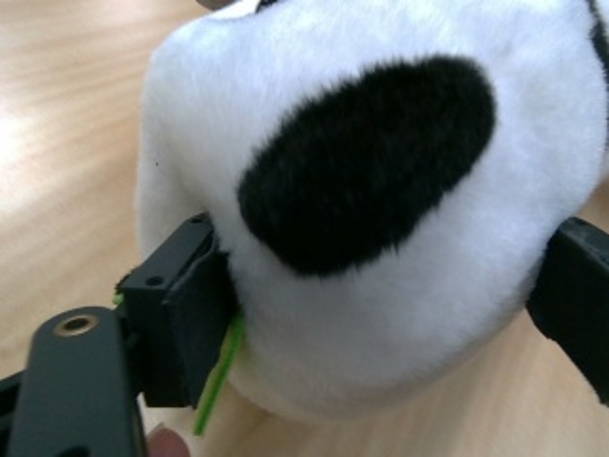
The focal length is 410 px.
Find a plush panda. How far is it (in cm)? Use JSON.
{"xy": [387, 136], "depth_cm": 8.6}
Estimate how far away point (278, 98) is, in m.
0.09
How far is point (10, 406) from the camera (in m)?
0.06
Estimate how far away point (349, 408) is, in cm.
11.2
